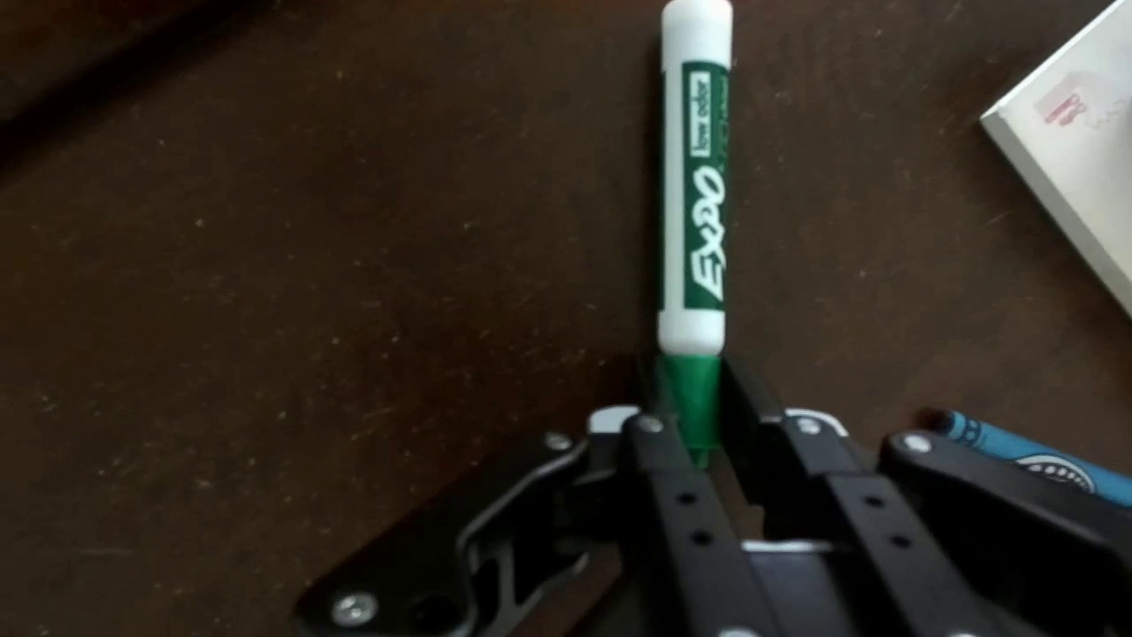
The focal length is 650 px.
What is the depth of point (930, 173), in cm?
19.3
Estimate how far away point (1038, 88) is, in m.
0.192
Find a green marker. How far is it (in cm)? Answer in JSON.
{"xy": [699, 222], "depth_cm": 16.4}
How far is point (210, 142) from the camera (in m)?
0.165
